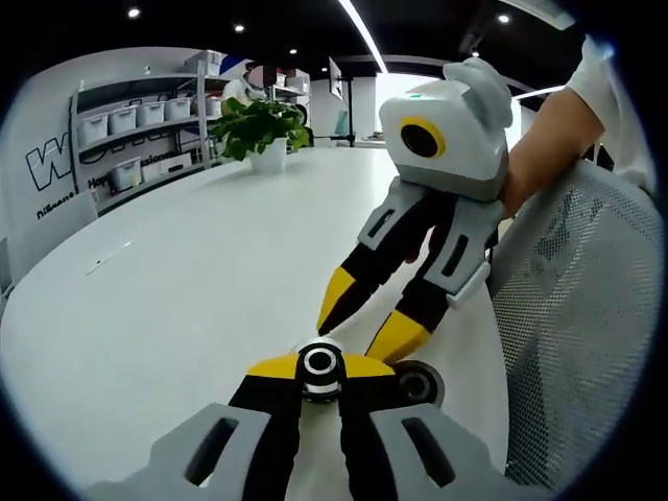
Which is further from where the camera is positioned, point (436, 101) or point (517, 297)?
point (517, 297)

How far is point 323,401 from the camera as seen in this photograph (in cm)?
11.4

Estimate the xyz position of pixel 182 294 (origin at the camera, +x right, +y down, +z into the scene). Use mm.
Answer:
(-158, 42, 195)

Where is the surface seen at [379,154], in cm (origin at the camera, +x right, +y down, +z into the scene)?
(30.6, -62.3, 125.4)

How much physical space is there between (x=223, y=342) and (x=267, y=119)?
2.321ft

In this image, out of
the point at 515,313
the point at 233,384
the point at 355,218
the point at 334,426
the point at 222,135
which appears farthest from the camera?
the point at 222,135

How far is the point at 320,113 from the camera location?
4.91 meters

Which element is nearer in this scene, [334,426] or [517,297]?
[334,426]

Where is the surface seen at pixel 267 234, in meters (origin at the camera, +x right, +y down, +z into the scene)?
(-0.090, -0.030, 0.311)

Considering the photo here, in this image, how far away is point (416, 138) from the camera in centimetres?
10.2

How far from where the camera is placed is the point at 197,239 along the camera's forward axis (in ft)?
0.99

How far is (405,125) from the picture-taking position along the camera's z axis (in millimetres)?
99

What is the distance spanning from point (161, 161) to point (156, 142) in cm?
43.8

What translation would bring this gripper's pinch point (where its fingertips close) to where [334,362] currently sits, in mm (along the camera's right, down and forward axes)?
(-1, 7, 7)

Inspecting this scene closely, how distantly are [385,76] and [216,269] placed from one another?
6084 mm

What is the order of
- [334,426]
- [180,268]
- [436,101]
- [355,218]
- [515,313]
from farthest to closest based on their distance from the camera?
[355,218]
[180,268]
[515,313]
[334,426]
[436,101]

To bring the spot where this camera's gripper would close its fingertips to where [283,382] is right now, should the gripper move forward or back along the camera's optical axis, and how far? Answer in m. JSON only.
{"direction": "back", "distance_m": 0.038}

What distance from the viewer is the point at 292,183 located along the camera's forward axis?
577mm

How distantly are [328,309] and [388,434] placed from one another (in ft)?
0.35

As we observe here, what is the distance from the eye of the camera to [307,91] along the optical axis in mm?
3623

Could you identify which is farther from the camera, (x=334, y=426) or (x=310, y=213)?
(x=310, y=213)

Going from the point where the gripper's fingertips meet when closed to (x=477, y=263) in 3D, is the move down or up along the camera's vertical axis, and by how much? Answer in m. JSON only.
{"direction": "up", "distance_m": 0.054}

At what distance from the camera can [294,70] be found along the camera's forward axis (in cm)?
331.7

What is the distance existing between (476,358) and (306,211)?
341 millimetres

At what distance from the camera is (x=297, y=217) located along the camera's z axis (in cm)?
36.3

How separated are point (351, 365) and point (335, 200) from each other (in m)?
0.38

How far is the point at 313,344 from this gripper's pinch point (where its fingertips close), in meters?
0.03
